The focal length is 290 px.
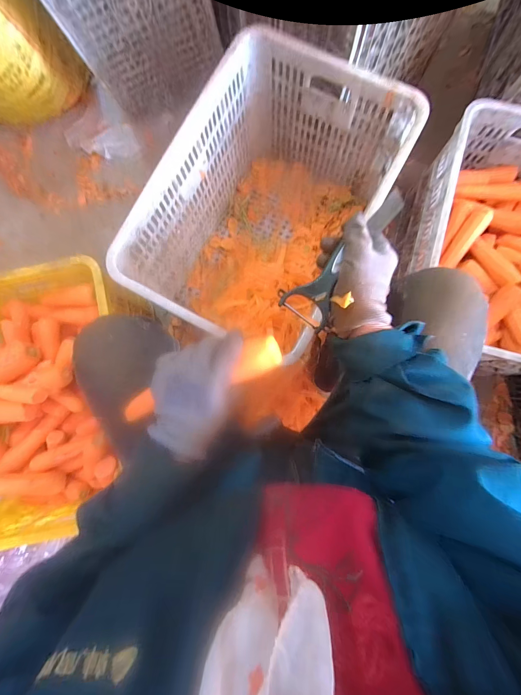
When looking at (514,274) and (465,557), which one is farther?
(514,274)

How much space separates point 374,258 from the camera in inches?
11.75

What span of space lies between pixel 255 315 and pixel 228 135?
472 mm

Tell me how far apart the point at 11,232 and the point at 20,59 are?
0.474 m

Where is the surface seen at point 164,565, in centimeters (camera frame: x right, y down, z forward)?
(-7.2, 16.4, 21.5)

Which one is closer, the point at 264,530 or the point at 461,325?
the point at 264,530

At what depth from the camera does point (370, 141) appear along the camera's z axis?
2.344ft

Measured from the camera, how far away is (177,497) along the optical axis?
10.95 inches

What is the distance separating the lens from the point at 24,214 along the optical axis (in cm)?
95.9

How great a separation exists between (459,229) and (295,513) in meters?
0.752

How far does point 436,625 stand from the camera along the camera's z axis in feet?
0.501

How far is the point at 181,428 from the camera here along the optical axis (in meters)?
0.296

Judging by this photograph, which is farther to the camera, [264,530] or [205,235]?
[205,235]

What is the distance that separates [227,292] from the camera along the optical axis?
818mm

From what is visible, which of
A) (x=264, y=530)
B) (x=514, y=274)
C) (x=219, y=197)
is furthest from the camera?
(x=219, y=197)

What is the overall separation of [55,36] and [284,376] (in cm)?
120.2

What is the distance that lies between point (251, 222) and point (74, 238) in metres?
0.585

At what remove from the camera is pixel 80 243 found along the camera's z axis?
939 mm

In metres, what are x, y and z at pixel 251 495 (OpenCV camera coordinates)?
(-0.009, 0.144, 0.276)

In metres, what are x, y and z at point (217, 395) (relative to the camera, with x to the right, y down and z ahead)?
(-0.043, 0.049, 0.287)

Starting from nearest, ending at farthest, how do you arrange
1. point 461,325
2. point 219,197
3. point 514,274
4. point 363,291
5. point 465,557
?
point 465,557 < point 363,291 < point 461,325 < point 514,274 < point 219,197

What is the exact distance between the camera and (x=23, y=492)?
24.80 inches

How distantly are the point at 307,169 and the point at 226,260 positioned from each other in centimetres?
38.6
